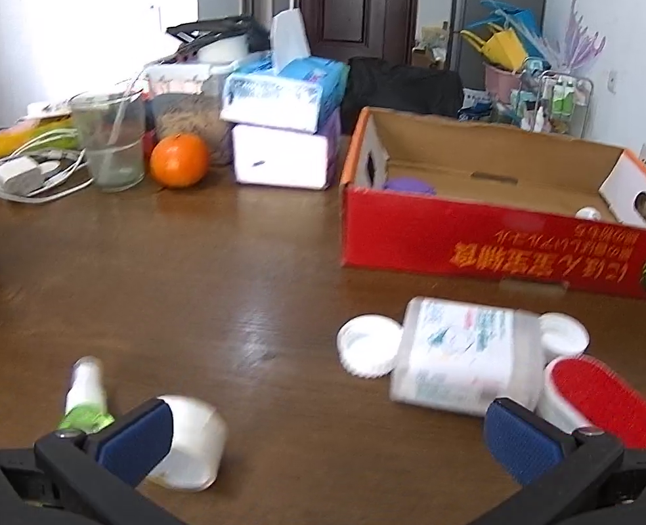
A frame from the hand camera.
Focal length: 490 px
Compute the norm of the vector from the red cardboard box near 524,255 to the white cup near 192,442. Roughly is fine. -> ~11 inches.
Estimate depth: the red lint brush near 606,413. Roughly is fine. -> ~9 inches.
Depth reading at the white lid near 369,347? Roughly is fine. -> ~12 inches.
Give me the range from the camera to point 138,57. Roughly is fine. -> ~102 inches.
